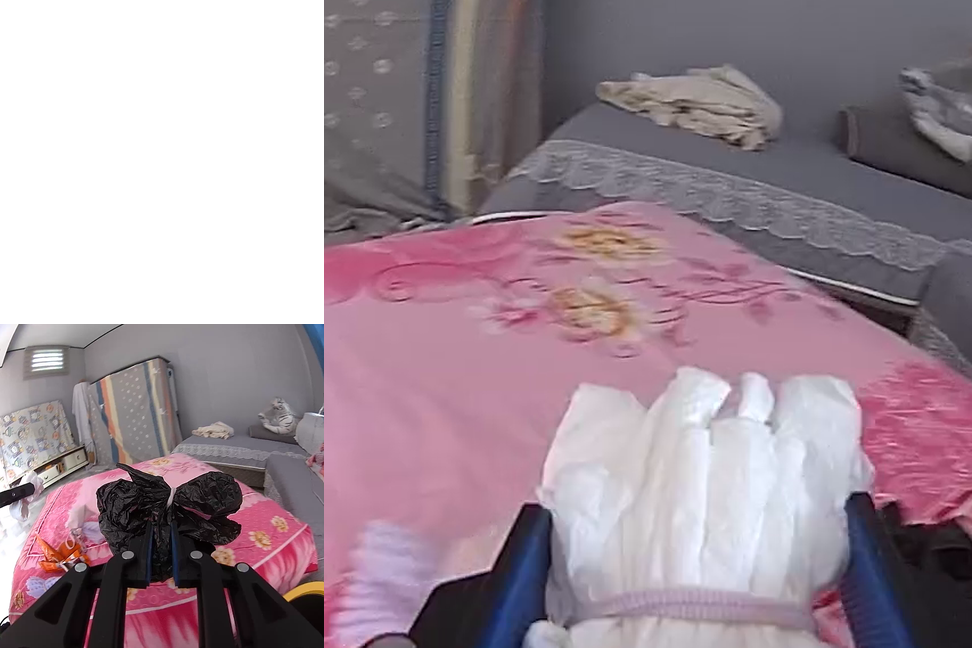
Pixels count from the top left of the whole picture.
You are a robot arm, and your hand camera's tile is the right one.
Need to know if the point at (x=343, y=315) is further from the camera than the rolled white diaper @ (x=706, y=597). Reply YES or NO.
YES.
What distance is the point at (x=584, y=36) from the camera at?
About 89.3in.
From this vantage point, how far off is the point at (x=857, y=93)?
About 88.9in.
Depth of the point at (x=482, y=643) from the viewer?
About 3.1in.
